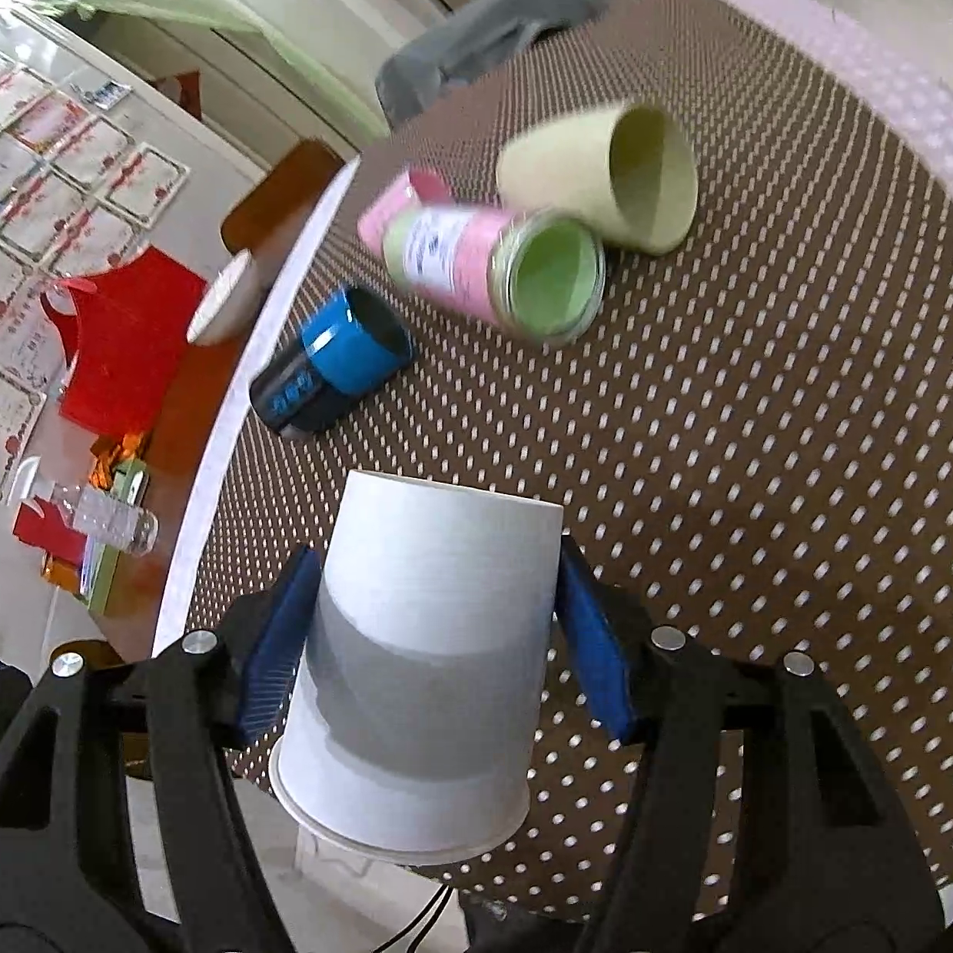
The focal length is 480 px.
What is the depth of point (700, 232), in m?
0.210
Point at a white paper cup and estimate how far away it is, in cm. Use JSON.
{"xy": [403, 749], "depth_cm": 8.1}
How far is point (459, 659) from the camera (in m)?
0.084
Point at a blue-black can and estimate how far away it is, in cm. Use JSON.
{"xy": [356, 340], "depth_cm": 28.6}
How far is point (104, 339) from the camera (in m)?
0.776
